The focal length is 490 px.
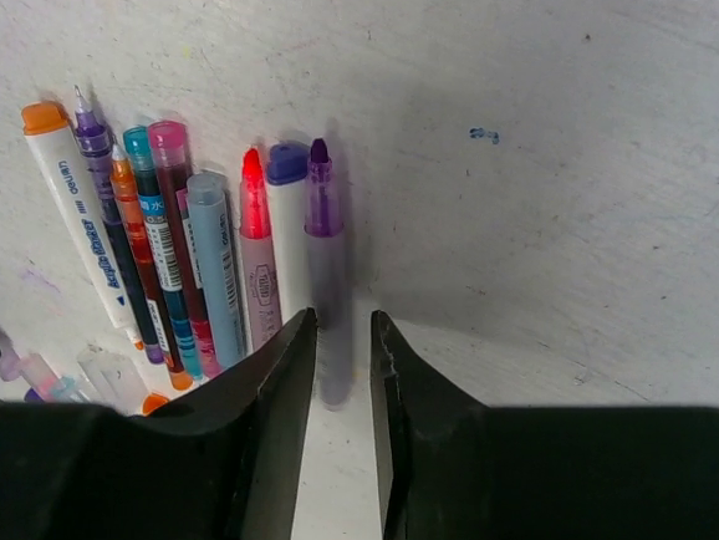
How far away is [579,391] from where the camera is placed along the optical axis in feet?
0.468

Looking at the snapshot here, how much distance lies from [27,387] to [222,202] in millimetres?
280

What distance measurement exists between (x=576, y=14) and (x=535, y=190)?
0.122 feet

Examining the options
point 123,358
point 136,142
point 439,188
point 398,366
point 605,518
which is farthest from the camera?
point 123,358

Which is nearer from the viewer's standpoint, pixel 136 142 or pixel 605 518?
pixel 605 518

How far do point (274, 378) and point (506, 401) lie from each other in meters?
0.093

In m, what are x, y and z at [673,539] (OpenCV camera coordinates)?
(0.020, 0.017, 0.030)

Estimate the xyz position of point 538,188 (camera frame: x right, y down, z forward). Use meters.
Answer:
(0.041, -0.019, 0.112)

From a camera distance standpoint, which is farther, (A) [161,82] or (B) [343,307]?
(B) [343,307]

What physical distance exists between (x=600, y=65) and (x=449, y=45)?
0.030m

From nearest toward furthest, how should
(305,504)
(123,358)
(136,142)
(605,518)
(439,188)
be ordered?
(605,518)
(439,188)
(136,142)
(123,358)
(305,504)

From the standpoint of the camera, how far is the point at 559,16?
9.1cm

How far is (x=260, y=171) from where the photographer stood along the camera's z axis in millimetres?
136

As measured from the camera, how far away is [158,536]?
3.9 cm

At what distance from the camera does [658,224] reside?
106mm

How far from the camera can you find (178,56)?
12.8 centimetres

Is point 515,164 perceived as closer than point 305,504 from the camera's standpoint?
Yes

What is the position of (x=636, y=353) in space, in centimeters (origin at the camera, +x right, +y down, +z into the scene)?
(7.3, 2.2, 12.7)

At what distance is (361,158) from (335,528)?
0.223 m

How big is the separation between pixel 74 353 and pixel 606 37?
28.6 cm

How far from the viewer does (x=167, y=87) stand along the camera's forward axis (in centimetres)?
13.6

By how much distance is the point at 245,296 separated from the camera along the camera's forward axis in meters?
0.177

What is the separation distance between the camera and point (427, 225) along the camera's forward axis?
0.130 m
